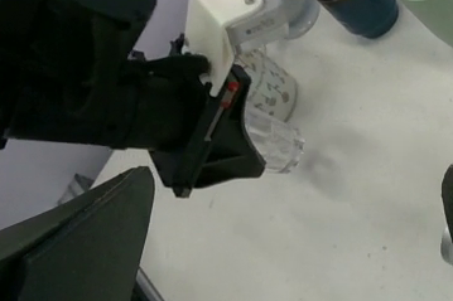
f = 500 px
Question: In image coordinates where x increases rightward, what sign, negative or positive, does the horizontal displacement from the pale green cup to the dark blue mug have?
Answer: Negative.

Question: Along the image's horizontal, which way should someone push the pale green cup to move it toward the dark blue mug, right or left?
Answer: Left.

